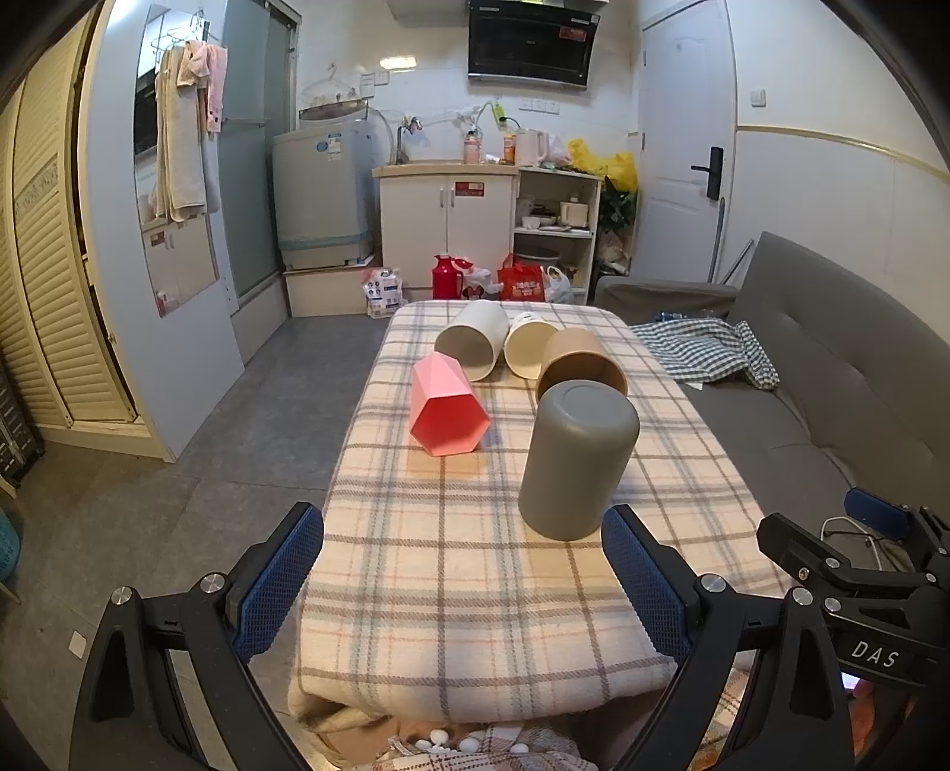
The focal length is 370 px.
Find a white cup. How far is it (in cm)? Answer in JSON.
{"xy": [529, 333], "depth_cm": 40.4}
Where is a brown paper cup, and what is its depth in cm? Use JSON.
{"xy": [585, 365], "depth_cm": 35.8}
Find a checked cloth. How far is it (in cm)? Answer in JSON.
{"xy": [437, 608], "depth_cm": 20.7}
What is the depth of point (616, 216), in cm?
176.8
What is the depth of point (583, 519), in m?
0.238
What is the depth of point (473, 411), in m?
0.305
